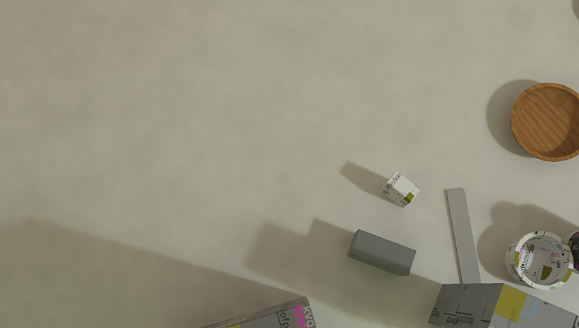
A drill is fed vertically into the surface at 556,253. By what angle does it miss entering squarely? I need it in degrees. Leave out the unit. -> 84
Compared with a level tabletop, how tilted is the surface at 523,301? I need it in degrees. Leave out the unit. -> 0
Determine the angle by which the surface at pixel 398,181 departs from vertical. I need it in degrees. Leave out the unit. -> 90
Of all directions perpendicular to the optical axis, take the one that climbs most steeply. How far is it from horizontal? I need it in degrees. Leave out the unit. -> 12
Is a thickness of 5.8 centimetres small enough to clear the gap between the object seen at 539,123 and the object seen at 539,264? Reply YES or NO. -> YES
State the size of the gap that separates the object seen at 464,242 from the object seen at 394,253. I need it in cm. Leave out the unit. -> 5.5
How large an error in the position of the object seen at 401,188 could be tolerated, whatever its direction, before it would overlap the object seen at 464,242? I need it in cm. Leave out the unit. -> 4.1
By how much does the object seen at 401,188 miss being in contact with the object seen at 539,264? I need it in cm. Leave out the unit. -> 12.0
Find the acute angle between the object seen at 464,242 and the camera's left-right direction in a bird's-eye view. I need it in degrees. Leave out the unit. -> 83
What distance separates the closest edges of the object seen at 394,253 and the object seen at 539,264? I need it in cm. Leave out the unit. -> 10.7
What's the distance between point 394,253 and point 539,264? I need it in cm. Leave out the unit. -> 17.8
